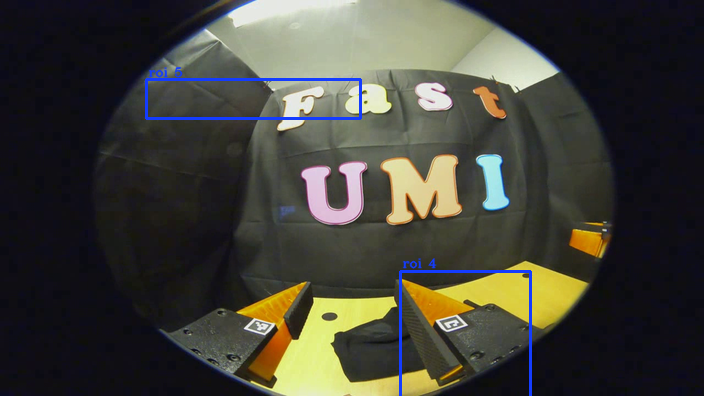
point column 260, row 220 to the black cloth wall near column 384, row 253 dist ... 60.6cm
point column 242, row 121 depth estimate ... 69.3cm
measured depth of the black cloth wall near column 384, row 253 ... 67.5cm
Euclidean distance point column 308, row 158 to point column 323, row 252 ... 49.1cm
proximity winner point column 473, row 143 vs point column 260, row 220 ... point column 473, row 143
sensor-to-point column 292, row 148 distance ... 81.3cm
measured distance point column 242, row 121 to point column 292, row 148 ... 34.5cm
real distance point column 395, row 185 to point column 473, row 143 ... 45.1cm
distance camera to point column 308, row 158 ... 78.3cm
